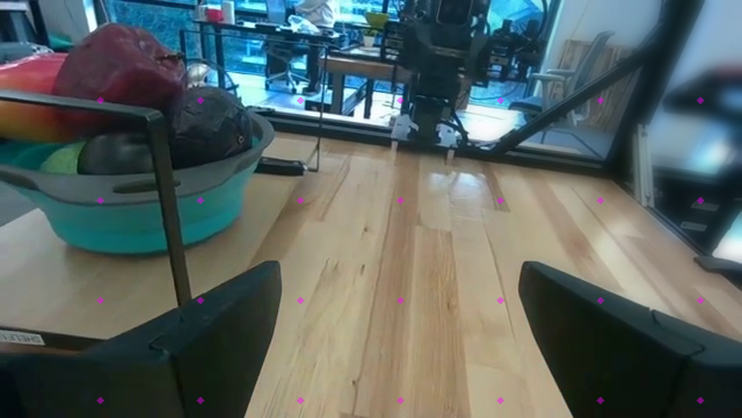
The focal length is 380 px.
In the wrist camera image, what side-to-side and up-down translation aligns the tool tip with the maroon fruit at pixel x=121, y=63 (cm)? left: 16.8, up: 6.4
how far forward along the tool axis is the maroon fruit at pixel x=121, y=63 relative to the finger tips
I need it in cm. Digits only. 15.4
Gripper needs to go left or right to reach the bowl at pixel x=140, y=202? left
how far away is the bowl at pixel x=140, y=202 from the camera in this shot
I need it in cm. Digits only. 20.8
